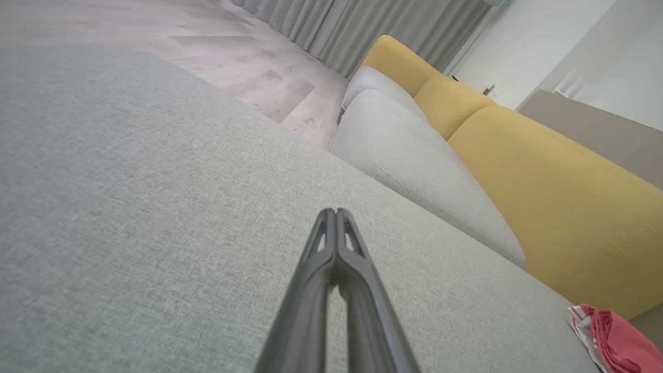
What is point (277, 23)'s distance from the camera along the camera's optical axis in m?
3.261

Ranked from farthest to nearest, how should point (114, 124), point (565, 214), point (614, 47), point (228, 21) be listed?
point (228, 21), point (614, 47), point (565, 214), point (114, 124)

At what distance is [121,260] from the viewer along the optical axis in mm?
136

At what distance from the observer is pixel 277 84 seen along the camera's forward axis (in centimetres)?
174.1

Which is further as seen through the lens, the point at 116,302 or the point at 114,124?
the point at 114,124

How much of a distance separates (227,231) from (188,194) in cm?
4.0

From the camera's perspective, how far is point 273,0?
315.4 centimetres

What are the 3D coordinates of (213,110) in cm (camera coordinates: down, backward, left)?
(-8.7, -30.9, 13.6)

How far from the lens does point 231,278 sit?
0.159 m

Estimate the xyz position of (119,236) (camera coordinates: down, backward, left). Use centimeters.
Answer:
(2.8, -14.4, 11.7)

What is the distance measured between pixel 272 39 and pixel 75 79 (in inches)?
115.09

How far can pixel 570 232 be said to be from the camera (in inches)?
27.43

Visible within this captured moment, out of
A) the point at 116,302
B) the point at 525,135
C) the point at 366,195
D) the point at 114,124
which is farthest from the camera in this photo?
the point at 525,135

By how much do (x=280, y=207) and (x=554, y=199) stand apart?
916mm

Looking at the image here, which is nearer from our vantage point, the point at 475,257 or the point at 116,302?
the point at 116,302

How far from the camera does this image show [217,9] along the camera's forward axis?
7.937 ft

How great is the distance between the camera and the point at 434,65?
3345 mm

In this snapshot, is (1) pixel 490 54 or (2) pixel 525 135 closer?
(2) pixel 525 135

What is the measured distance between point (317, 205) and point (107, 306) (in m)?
0.174

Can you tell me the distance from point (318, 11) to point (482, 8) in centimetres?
188.6

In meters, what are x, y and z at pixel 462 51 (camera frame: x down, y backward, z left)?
(-1.587, -3.139, -1.538)

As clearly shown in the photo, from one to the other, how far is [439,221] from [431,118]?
1708 mm

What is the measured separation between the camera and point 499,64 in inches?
86.05
